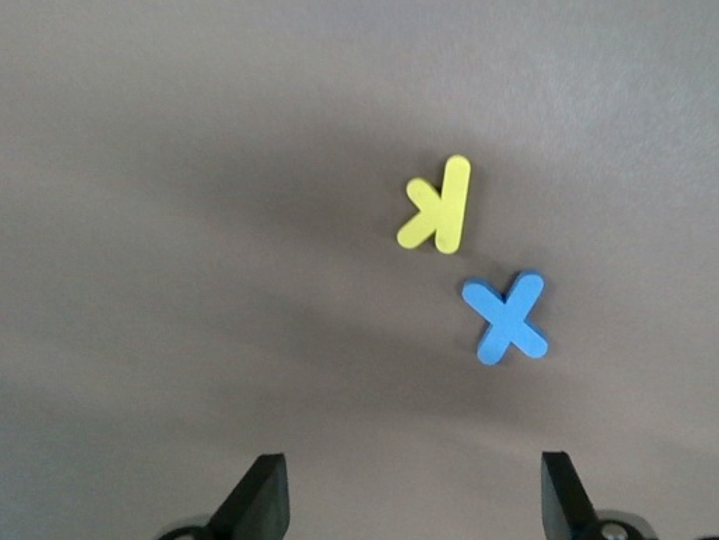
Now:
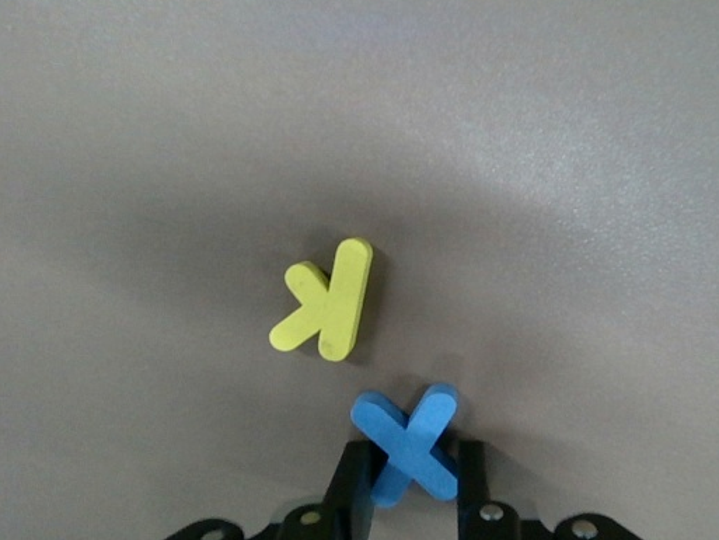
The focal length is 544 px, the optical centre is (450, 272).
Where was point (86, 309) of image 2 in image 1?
[252, 225]
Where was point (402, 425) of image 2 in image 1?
[502, 301]
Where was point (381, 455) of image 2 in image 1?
[486, 324]
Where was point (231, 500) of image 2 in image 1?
[370, 365]
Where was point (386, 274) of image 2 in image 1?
[481, 184]
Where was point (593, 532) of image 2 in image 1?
on the gripper
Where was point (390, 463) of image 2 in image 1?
[493, 330]
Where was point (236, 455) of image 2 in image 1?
[372, 331]
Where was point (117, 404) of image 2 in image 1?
[280, 297]
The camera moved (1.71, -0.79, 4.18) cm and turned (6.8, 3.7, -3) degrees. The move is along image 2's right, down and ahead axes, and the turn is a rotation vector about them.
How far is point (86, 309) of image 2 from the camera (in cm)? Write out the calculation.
In image 1: (252, 225)
Lens distortion: small
With the camera's turn undone = (252, 225) rotated by (-6.8, -3.7, 3) degrees = (213, 278)
Disparity in x = 213 − 86 = 127 px
Pixels from centre = 213 − 450 = -237 px
Depth = (focal length × move right − pixels from centre × move ahead) / disparity = (544 × 1.71 − (-237) × 4.18) / 127 = (930.24 − (-990.66)) / 127 = 1920.9 / 127 = 15.1 cm
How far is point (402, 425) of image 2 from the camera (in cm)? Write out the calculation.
In image 1: (502, 301)
Lens distortion: small
With the camera's turn undone = (502, 301) rotated by (-6.8, -3.7, 3) degrees = (464, 368)
Disparity in x = 464 − 402 = 62 px
Pixels from centre = 464 − 450 = 14 px
Depth = (focal length × move right − pixels from centre × move ahead) / disparity = (544 × 1.71 − 14 × 4.18) / 62 = (930.24 − 58.52) / 62 = 871.72 / 62 = 14.1 cm
